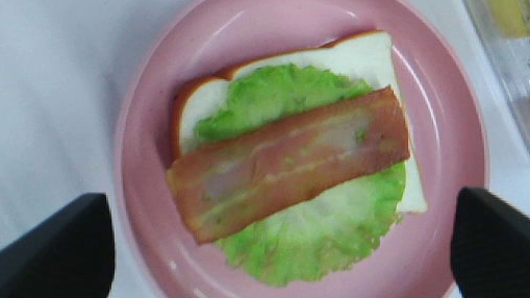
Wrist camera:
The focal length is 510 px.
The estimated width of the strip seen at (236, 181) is 4.2 centimetres.
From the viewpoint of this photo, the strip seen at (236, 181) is 24.4 centimetres away.
